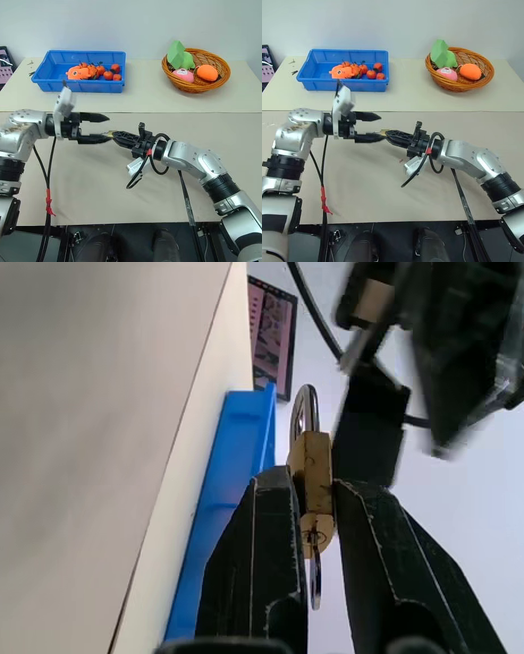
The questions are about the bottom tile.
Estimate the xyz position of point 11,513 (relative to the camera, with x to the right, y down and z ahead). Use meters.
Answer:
(-0.103, 0.023, 0.186)

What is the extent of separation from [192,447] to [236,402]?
144 millimetres

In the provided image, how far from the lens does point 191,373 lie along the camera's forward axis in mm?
434

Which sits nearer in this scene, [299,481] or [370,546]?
[370,546]

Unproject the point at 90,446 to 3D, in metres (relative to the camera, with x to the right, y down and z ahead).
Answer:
(-0.094, -0.006, 0.249)

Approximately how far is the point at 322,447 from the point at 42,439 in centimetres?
15.0

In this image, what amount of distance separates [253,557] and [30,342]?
16.6 cm

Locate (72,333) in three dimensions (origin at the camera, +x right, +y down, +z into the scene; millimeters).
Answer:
(-91, -60, 220)

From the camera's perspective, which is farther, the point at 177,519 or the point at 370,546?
the point at 177,519

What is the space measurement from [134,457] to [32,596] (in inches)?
5.11

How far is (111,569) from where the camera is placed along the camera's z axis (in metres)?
0.29

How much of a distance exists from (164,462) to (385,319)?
0.27 meters

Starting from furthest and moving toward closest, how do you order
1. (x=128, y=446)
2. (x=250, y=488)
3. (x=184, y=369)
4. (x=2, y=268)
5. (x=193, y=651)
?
1. (x=184, y=369)
2. (x=128, y=446)
3. (x=2, y=268)
4. (x=250, y=488)
5. (x=193, y=651)

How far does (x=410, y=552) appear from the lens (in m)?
0.07

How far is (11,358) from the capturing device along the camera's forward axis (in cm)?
17.9

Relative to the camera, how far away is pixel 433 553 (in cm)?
6.9

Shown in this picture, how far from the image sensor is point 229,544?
2.86 inches

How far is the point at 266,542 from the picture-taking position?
70 millimetres

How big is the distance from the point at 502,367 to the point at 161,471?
310 millimetres

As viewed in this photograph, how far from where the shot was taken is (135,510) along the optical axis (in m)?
0.33

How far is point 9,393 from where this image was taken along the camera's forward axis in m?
0.18

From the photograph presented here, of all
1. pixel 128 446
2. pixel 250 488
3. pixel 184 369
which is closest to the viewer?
pixel 250 488
